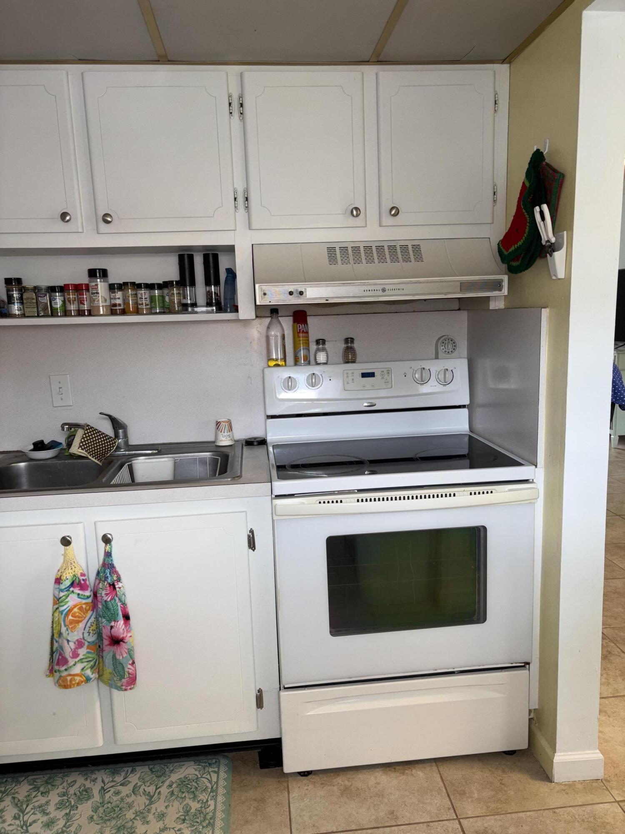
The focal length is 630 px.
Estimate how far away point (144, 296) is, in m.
2.048
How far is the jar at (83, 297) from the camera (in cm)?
210.2
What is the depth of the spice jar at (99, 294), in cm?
205.4
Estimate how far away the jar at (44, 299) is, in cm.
204.2
